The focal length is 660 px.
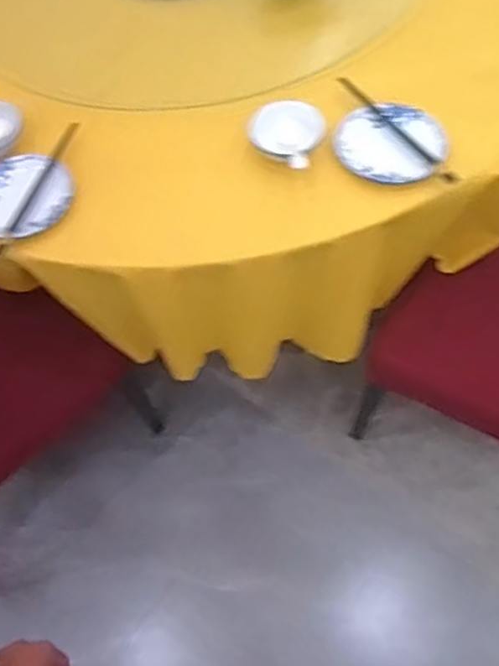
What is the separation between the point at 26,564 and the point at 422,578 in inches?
32.99

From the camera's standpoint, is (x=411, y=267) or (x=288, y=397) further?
(x=288, y=397)

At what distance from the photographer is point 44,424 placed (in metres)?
1.240

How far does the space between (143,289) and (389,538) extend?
0.849m

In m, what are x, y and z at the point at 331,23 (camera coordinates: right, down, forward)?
(0.181, -0.683, 1.412)

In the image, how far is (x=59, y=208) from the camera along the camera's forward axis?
986 millimetres

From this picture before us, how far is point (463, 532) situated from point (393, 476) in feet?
0.572

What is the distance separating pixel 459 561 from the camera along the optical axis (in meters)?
1.478

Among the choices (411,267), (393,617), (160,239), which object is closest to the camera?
(160,239)

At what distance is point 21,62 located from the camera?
4.216 feet

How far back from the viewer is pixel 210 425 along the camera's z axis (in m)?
1.557

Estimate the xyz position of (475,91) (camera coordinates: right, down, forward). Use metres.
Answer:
(0.366, -0.396, 1.071)

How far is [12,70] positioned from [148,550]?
106.0cm

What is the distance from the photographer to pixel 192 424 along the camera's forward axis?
1.561 metres

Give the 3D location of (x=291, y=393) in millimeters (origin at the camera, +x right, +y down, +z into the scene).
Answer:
(93, 135, 1571)

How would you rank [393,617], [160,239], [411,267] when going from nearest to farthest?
[160,239] → [411,267] → [393,617]

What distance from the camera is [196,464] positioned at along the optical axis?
154.5 cm

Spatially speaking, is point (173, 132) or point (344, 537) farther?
point (344, 537)

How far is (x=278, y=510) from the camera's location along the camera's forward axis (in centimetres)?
154.4

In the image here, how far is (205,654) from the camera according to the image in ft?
4.746

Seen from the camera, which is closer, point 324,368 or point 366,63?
point 366,63

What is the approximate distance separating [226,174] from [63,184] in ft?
0.826

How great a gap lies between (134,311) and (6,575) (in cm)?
72.3
